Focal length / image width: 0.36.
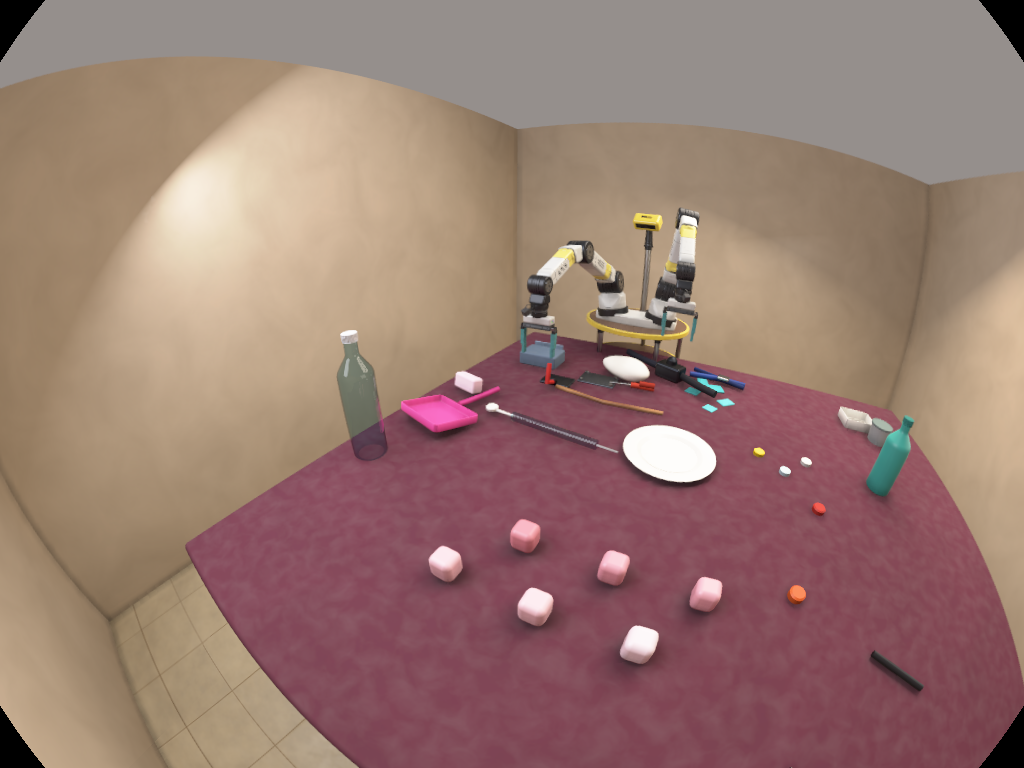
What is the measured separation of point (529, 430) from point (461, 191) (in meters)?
2.231

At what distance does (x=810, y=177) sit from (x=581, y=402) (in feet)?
9.333

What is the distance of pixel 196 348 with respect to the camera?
1209mm

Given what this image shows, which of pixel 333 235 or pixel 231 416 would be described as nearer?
pixel 231 416

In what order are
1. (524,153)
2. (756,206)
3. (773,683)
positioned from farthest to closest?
(524,153), (756,206), (773,683)

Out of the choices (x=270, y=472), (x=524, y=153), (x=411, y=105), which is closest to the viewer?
(x=270, y=472)

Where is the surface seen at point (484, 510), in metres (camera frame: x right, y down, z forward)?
(-0.067, 0.307, 0.846)

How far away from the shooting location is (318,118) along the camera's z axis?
1.389m

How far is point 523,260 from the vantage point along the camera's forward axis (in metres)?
3.553

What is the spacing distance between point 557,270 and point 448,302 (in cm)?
164.2

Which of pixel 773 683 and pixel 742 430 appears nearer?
pixel 773 683

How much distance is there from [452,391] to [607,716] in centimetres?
122.5

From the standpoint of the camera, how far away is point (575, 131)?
2.766 m

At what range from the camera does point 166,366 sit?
1.084 m

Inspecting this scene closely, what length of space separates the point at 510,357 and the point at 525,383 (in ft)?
1.018

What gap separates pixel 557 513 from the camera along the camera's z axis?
32.92 inches

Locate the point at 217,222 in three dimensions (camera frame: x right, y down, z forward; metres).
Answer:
(-1.323, -0.726, 1.146)

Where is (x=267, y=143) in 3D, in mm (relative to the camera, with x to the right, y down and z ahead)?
(-1185, -1165, 1212)

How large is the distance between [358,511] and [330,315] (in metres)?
1.427

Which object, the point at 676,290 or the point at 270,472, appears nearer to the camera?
the point at 676,290

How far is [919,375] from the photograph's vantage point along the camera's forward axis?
5.361ft

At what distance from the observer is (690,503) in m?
0.838

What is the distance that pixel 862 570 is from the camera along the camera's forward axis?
515mm
